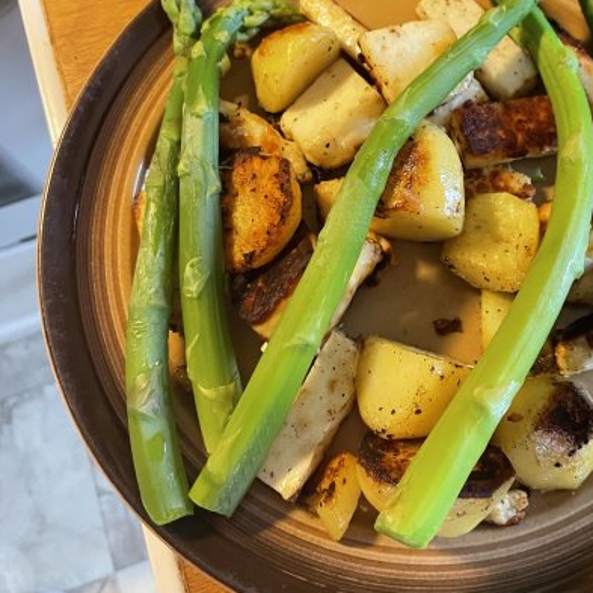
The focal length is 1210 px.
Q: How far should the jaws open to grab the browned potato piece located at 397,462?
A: 3.2 cm.
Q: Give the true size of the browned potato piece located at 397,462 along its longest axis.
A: 5.0 cm.
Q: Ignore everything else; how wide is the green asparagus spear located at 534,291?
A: 1.5 cm.
